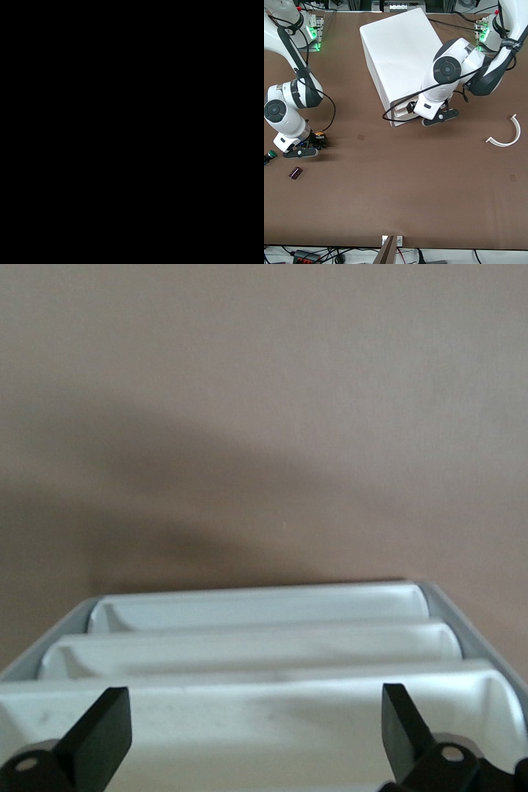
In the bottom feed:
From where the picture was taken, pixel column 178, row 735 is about 21.2 centimeters away.
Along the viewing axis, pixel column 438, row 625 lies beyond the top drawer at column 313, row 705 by 5.7 centimeters.
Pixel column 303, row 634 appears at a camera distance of 26.8 centimeters.
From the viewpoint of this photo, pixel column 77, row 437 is 32.6 centimeters away.
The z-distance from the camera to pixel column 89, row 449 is 32.8 centimeters.
